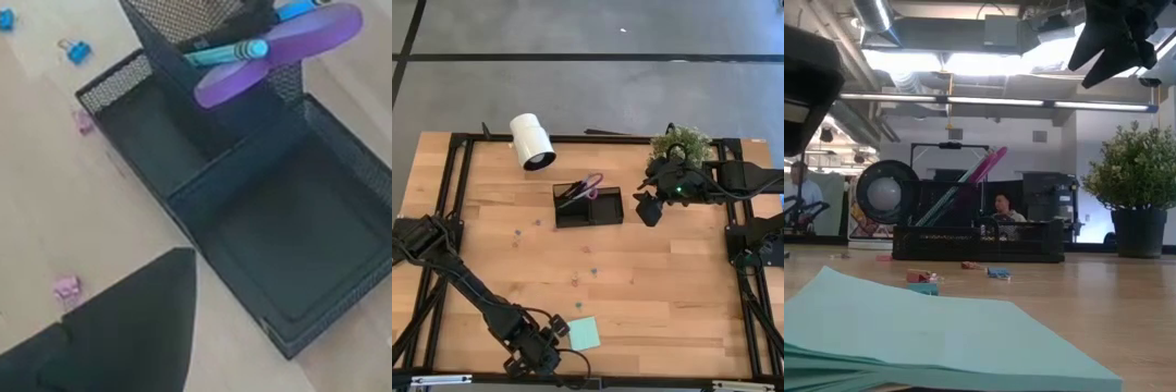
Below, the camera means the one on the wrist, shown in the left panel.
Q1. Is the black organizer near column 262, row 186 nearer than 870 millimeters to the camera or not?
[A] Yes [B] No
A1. [A]

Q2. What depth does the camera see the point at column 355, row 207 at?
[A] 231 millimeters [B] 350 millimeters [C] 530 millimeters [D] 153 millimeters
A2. [B]

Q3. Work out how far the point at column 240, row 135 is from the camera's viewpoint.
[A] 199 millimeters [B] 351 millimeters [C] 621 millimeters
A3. [B]

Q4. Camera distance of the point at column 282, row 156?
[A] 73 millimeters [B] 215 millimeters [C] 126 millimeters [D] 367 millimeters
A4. [D]

